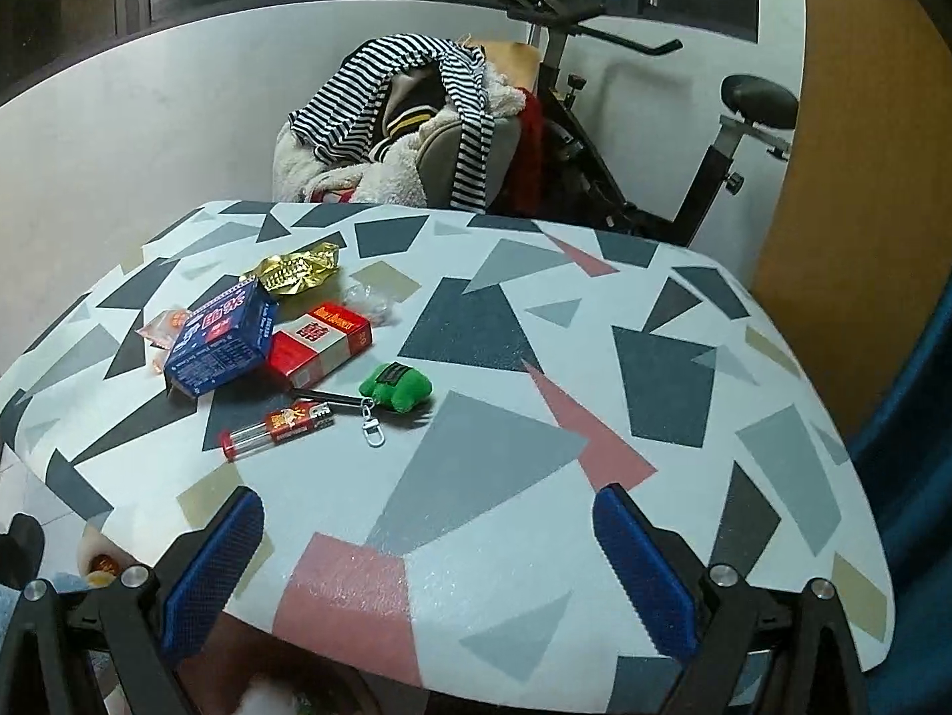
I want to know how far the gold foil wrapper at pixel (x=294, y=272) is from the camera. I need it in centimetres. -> Its depth is about 38.2cm.
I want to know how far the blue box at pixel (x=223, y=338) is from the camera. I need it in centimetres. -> Its depth is about 27.1cm.
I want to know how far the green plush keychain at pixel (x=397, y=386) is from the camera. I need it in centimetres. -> Its depth is about 28.0cm.
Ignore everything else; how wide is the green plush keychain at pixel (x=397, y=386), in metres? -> I'd put it at 0.042m.
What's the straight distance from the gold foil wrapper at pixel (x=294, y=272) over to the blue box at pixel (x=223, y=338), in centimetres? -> Best guess: 13.5cm.
